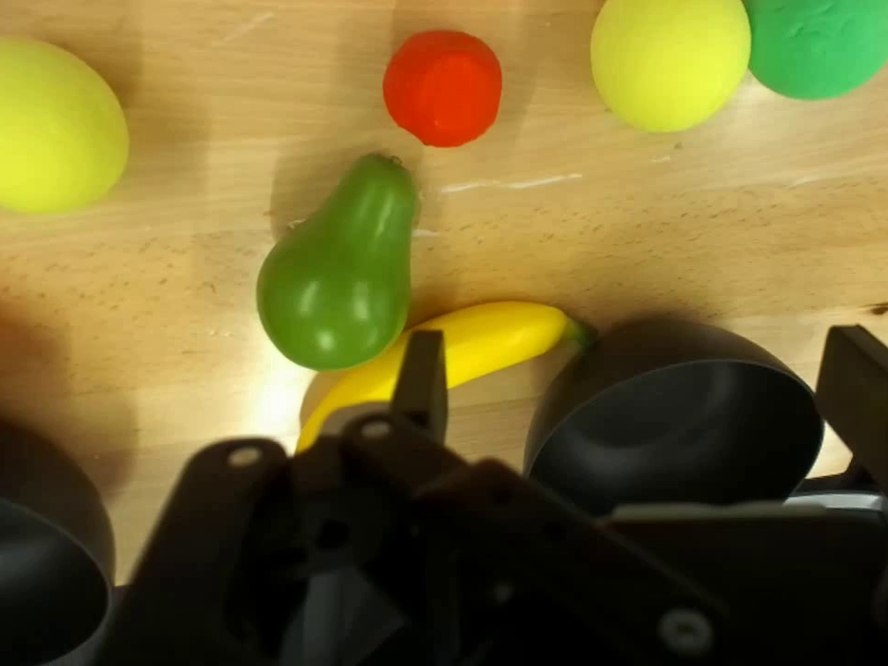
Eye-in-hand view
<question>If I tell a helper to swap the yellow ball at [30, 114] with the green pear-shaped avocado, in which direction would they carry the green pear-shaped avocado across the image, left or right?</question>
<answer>Left.</answer>
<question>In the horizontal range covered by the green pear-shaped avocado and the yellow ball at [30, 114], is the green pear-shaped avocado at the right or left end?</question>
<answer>Right.</answer>
